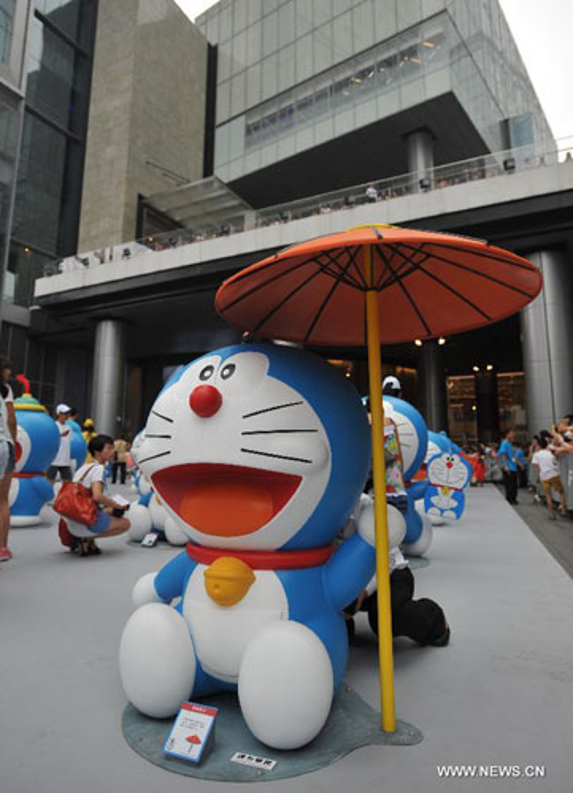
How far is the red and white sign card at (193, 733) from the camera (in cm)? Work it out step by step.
Opposite edges: (198, 704), (183, 761)
True size ~ 21.2 cm
Size in the image = sqrt((198 - 183)**2 + (761 - 704)**2) = 59 px
Focal length ~ 510 px
Distance from the camera = focal length * true size / size in the image = 510 * 21.2 / 59 = 183.3 cm
